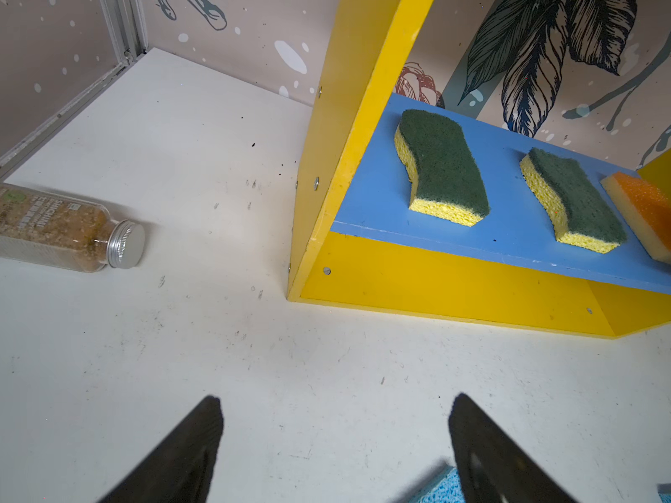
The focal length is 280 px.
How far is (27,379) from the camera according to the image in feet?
0.73

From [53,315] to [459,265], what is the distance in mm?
457

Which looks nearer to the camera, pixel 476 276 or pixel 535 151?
pixel 535 151

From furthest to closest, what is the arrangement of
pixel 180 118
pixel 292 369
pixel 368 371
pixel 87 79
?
1. pixel 87 79
2. pixel 180 118
3. pixel 368 371
4. pixel 292 369

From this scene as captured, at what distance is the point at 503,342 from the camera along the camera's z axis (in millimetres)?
381

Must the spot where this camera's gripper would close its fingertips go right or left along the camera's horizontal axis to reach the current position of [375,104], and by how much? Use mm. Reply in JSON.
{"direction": "right", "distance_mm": 20}

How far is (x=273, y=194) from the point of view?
39.0cm

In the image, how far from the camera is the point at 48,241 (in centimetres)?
23.4

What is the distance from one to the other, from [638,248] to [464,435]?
387 mm

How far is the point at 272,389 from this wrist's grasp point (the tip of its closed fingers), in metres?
0.20

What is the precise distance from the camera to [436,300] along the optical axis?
368 mm

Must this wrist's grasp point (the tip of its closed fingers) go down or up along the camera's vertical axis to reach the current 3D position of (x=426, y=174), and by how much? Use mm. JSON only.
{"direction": "up", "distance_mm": 109}

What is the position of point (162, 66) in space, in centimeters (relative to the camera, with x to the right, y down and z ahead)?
(-28.3, -28.2, 45.4)

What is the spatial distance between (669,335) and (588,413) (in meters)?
0.29

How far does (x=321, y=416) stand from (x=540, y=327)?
33.0cm

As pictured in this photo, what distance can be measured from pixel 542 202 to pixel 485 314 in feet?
0.49

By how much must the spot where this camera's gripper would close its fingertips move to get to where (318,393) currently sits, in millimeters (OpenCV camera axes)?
(-16, 82, 187)

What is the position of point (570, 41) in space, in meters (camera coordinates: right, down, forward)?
(0.372, -0.311, 0.442)

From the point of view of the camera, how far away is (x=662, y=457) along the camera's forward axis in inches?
14.39

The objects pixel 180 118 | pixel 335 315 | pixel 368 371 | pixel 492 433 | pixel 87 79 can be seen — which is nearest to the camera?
pixel 492 433

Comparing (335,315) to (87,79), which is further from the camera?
(87,79)

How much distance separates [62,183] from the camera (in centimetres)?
30.9

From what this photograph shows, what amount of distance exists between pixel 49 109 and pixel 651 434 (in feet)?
3.02

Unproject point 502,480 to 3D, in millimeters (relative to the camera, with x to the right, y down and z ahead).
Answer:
(39, 50, 68)

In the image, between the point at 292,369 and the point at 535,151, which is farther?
the point at 535,151

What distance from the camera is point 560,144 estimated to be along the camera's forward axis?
1.872 feet

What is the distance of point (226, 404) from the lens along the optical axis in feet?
0.84
